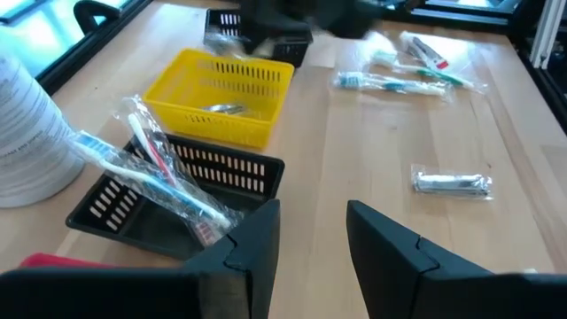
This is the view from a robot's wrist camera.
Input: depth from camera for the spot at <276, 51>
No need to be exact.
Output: 42 centimetres
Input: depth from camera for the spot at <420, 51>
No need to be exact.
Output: 48 centimetres
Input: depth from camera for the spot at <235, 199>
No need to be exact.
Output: 30 centimetres
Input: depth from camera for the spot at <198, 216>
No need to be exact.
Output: 25 centimetres
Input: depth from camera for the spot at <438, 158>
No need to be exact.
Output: 36 centimetres
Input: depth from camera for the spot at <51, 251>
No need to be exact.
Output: 26 centimetres
